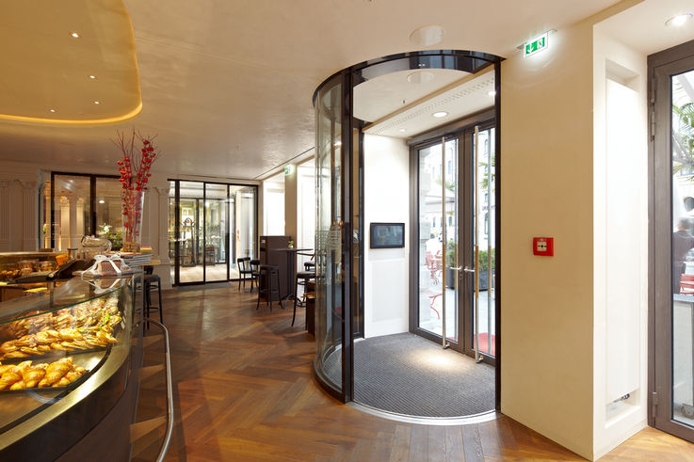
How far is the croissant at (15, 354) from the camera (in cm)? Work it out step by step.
Opposite edges: (3, 355), (28, 355)
Physical size ≈ 10.1 cm
Size in pixels = 28 − 3 = 25 px
Focal length ≈ 340 px
Distance from the camera = focal length × physical size ÷ size in pixels = 340 × 10.1 ÷ 25 = 137.4 cm
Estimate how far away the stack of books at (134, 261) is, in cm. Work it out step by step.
Opposite edges: (121, 256), (152, 255)
Physical size ≈ 34.0 cm
Size in pixels = √((152 − 121)² + (256 − 255)²) = 31 px
Distance from the camera = focal length × physical size ÷ size in pixels = 340 × 34.0 ÷ 31 = 372.9 cm
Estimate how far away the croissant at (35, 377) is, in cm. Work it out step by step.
Opposite edges: (34, 365), (34, 387)
Physical size ≈ 8.8 cm
Size in pixels = 387 − 365 = 22 px
Distance from the camera = focal length × physical size ÷ size in pixels = 340 × 8.8 ÷ 22 = 136.0 cm
